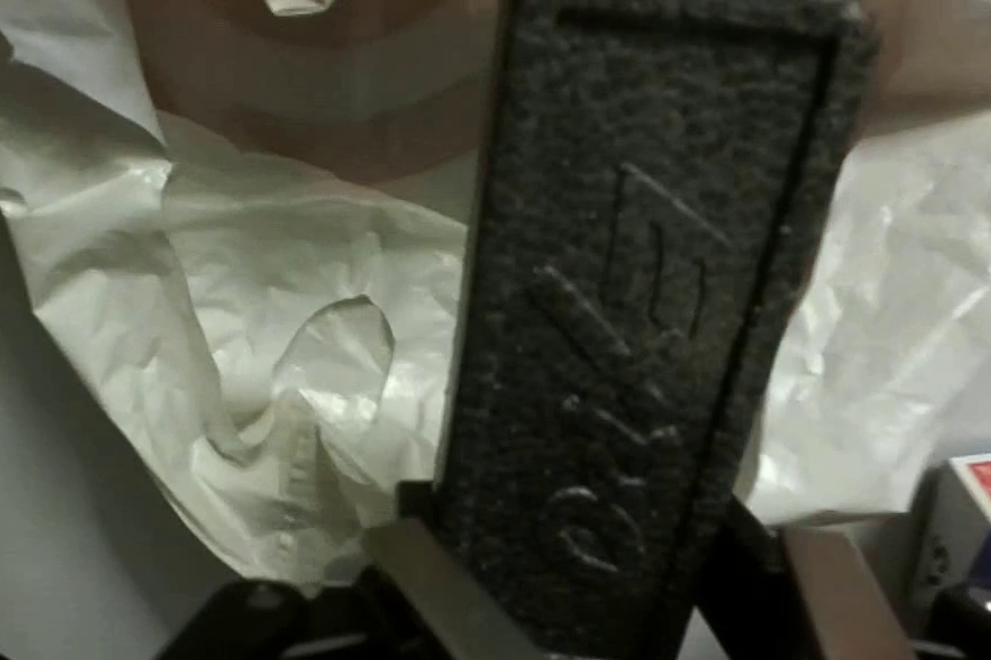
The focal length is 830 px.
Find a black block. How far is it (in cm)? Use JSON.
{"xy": [676, 112], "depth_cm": 11.6}
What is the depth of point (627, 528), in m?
0.149
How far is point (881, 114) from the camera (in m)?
0.216
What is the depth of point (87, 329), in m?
0.250
